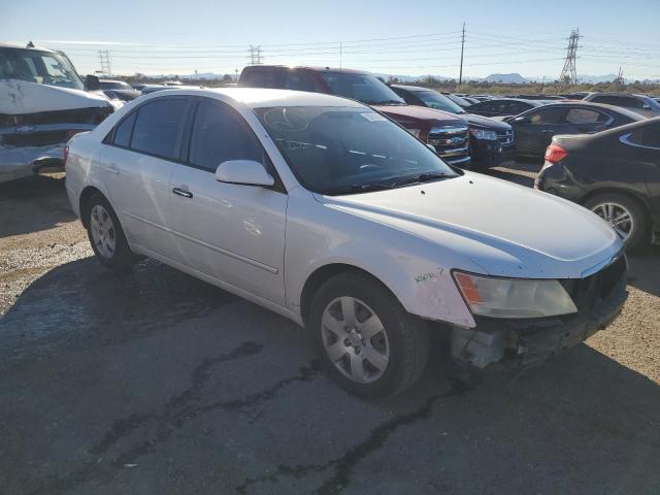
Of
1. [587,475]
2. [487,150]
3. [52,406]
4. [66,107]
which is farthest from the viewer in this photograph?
[487,150]

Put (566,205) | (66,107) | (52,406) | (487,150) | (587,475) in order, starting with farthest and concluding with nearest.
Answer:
(487,150)
(66,107)
(566,205)
(52,406)
(587,475)

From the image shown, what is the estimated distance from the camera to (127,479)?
7.90 feet

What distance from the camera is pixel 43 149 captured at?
788 cm

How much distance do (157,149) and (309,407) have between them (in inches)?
95.4

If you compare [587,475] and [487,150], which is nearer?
[587,475]

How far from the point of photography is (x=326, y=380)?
3.23 metres

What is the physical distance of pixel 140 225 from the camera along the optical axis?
435 centimetres

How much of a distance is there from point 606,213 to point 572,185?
47 cm

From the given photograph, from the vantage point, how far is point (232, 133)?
363cm

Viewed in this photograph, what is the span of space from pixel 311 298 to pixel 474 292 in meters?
1.07

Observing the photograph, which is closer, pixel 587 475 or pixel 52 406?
pixel 587 475

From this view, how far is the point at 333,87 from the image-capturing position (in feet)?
28.4

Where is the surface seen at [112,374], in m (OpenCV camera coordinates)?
(-1.35, 0.79, 3.27)

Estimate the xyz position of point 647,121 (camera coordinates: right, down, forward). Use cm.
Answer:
(338, -135, 559)

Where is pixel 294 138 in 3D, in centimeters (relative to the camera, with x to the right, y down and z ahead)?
(-24, -73, 350)

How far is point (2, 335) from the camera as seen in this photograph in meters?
3.79

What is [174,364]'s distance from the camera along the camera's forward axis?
3.40 m

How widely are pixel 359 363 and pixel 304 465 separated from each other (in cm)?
67

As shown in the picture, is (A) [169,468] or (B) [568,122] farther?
(B) [568,122]

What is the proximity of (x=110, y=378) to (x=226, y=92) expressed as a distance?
7.03ft

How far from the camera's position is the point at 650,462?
2.54m

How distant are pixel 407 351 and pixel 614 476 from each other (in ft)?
3.62
